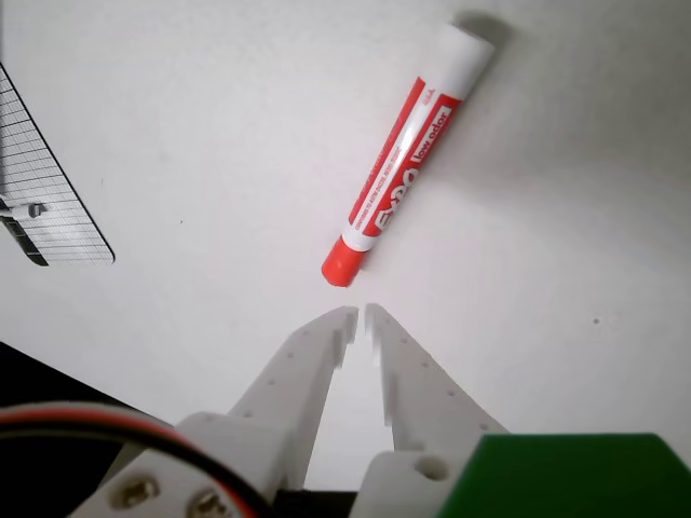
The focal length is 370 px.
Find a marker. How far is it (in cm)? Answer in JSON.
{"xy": [402, 162], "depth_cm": 12.3}
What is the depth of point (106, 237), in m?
0.204
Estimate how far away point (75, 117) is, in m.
0.163
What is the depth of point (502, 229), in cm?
14.7
